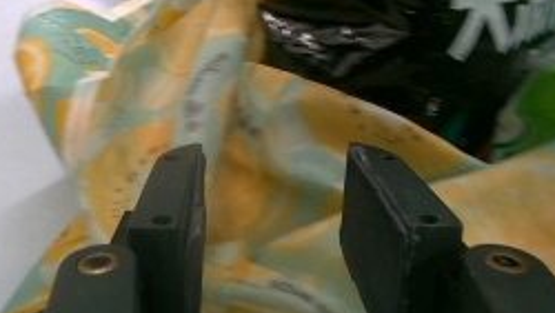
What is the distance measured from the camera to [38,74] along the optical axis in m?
0.164

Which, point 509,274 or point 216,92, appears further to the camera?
point 216,92

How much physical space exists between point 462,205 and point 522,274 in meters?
0.042

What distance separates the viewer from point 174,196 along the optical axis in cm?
7.9

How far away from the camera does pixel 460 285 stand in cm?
7.1

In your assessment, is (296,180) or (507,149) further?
(507,149)

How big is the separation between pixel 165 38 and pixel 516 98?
0.109m

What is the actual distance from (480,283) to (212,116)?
0.264 ft

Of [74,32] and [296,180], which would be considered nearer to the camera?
[296,180]

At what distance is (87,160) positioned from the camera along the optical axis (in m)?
0.148

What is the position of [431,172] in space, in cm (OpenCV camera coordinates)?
(3.7, 0.4, 12.1)

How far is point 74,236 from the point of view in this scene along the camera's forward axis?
17.6 centimetres

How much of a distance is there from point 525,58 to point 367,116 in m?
0.055

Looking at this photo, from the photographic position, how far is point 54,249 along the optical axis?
17.3cm

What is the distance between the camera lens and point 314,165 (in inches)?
4.77

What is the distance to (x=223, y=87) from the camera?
13.1 cm

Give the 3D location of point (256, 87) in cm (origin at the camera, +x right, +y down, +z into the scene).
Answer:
(-0.6, -2.0, 13.8)

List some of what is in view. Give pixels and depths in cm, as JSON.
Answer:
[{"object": "cloth", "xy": [280, 209], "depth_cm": 12.5}]
